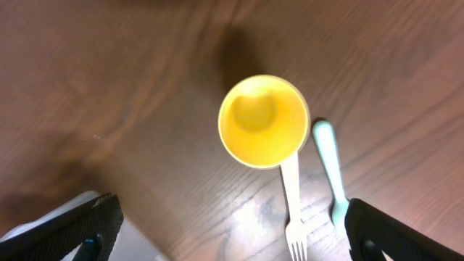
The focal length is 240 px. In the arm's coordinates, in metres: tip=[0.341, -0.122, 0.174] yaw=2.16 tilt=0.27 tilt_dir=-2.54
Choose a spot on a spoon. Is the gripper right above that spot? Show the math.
Spoon: at (322, 129)
Spot straight below the gripper: (230, 150)
Error right in the picture ≈ 0.105 m
Error up in the picture ≈ 0.008 m
Picture right, in the arm's axes = (cos(yaw), sin(yaw)) = (cos(2.16), sin(2.16)) = (-0.556, 0.831)
Picture up, in the arm's axes = (-sin(yaw), cos(yaw)) = (-0.831, -0.556)
Move = error right · picture right + error up · picture up = 0.105 · (-0.556, 0.831) + 0.008 · (-0.831, -0.556) = (-0.065, 0.083) m
Goal = tip + move = (0.341, -0.122) + (-0.065, 0.083) = (0.276, -0.039) m
Distance to move = √((-0.065)² + 0.083²) = 0.105 m
Lined up (within 0.02 m)? 0.105 ≥ 0.02, so no
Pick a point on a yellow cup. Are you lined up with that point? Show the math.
Yellow cup: at (263, 120)
Spot straight below the gripper: (230, 150)
Error right in the picture ≈ 0.037 m
Error up in the picture ≈ 0.016 m
Picture right, in the arm's axes = (cos(yaw), sin(yaw)) = (cos(2.16), sin(2.16)) = (-0.556, 0.831)
Picture up, in the arm's axes = (-sin(yaw), cos(yaw)) = (-0.831, -0.556)
Move = error right · picture right + error up · picture up = 0.037 · (-0.556, 0.831) + 0.016 · (-0.831, -0.556) = (-0.034, 0.022) m
Goal = tip + move = (0.341, -0.122) + (-0.034, 0.022) = (0.307, -0.100) m
Distance to move = √((-0.034)² + 0.022²) = 0.040 m
Lined up (within 0.02 m)? 0.040 ≥ 0.02, so no
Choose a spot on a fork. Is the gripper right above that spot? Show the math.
Fork: at (295, 230)
Spot straight below the gripper: (230, 150)
Error right in the picture ≈ 0.083 m
Error up in the picture ≈ -0.126 m
Picture right, in the arm's axes = (cos(yaw), sin(yaw)) = (cos(2.16), sin(2.16)) = (-0.556, 0.831)
Picture up, in the arm's axes = (-sin(yaw), cos(yaw)) = (-0.831, -0.556)
Move = error right · picture right + error up · picture up = 0.083 · (-0.556, 0.831) + (-0.126) · (-0.831, -0.556) = (0.059, 0.139) m
Goal = tip + move = (0.341, -0.122) + (0.059, 0.139) = (0.400, 0.017) m
Distance to move = √(0.059² + 0.139²) = 0.151 m
Lined up (within 0.02 m)? 0.151 ≥ 0.02, so no
